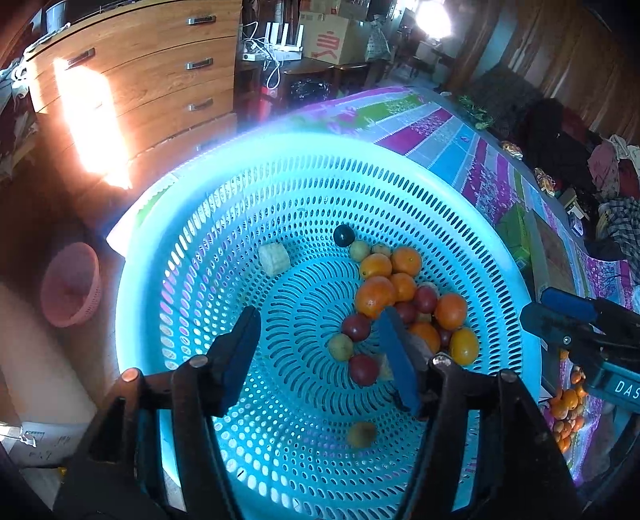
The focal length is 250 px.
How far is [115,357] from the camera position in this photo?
1.710 ft

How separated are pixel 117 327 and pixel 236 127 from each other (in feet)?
3.644

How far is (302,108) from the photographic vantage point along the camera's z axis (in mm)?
460

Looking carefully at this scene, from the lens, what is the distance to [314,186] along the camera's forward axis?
247mm

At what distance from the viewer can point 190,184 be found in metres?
0.143

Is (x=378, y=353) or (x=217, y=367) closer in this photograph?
(x=217, y=367)

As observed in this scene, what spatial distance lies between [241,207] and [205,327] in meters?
0.101

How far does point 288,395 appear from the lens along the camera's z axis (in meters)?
0.189

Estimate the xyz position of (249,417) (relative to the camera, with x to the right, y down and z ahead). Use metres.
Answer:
(-0.050, 0.122, 0.153)

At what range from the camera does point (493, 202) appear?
0.480m

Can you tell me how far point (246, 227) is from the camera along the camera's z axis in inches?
8.42

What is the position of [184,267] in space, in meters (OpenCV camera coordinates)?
(-0.086, 0.007, 0.146)

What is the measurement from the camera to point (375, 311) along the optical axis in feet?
0.735

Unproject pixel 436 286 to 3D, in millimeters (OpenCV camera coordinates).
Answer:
(142, 35, 264)

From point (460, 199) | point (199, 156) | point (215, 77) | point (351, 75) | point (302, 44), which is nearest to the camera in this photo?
point (460, 199)

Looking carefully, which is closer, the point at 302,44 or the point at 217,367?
the point at 217,367

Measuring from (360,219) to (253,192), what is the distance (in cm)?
14.2

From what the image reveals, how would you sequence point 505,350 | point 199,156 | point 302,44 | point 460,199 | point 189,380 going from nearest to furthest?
point 189,380 < point 505,350 < point 460,199 < point 199,156 < point 302,44

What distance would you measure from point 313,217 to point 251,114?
116.2cm

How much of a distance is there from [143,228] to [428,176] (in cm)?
28.6

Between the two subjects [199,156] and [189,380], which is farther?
[199,156]

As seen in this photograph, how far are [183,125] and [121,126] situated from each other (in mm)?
261

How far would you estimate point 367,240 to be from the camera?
29.6 cm
